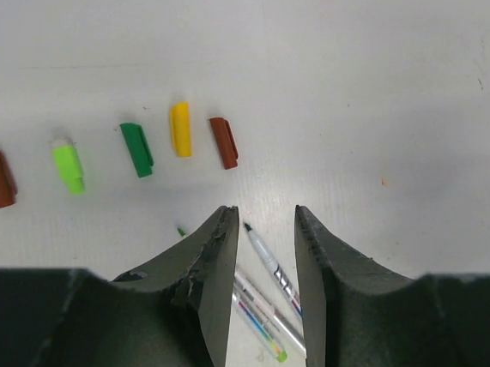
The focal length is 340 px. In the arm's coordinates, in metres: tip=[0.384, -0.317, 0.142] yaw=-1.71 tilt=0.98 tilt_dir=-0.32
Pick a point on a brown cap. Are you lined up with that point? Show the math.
Brown cap: at (3, 184)
Spot straight below the gripper: (225, 207)
Gap right in the image ≈ -0.153 m
Gap up in the image ≈ 0.014 m
Image right, in the arm's axes = (cos(yaw), sin(yaw)) = (cos(-1.71), sin(-1.71)) = (-0.139, -0.990)
Image up, in the arm's axes = (-sin(yaw), cos(yaw)) = (0.990, -0.139)
Move = gap right · image right + gap up · image up = -0.153 · (-0.139, -0.990) + 0.014 · (0.990, -0.139) = (0.035, 0.150) m
Goal = tip + move = (0.384, -0.317) + (0.035, 0.150) = (0.419, -0.167) m
Distance to move = √(0.035² + 0.150²) = 0.154 m
Lined up (within 0.02 m)? 0.154 ≥ 0.02, so no
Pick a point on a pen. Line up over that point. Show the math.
Pen: at (268, 259)
Spot straight below the gripper: (225, 207)
Gap right in the image ≈ 0.035 m
Gap up in the image ≈ -0.043 m
Image right, in the arm's axes = (cos(yaw), sin(yaw)) = (cos(-1.71), sin(-1.71)) = (-0.139, -0.990)
Image up, in the arm's axes = (-sin(yaw), cos(yaw)) = (0.990, -0.139)
Move = gap right · image right + gap up · image up = 0.035 · (-0.139, -0.990) + (-0.043) · (0.990, -0.139) = (-0.047, -0.029) m
Goal = tip + move = (0.384, -0.317) + (-0.047, -0.029) = (0.337, -0.346) m
Distance to move = √((-0.047)² + (-0.029)²) = 0.055 m
Lined up before the move (within 0.02 m)? 0.055 ≥ 0.02, so no
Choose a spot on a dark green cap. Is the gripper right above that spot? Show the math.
Dark green cap: at (132, 131)
Spot straight below the gripper: (225, 207)
Gap right in the image ≈ -0.071 m
Gap up in the image ≈ 0.055 m
Image right, in the arm's axes = (cos(yaw), sin(yaw)) = (cos(-1.71), sin(-1.71)) = (-0.139, -0.990)
Image up, in the arm's axes = (-sin(yaw), cos(yaw)) = (0.990, -0.139)
Move = gap right · image right + gap up · image up = -0.071 · (-0.139, -0.990) + 0.055 · (0.990, -0.139) = (0.064, 0.063) m
Goal = tip + move = (0.384, -0.317) + (0.064, 0.063) = (0.448, -0.254) m
Distance to move = √(0.064² + 0.063²) = 0.090 m
Lined up (within 0.02 m)? 0.090 ≥ 0.02, so no
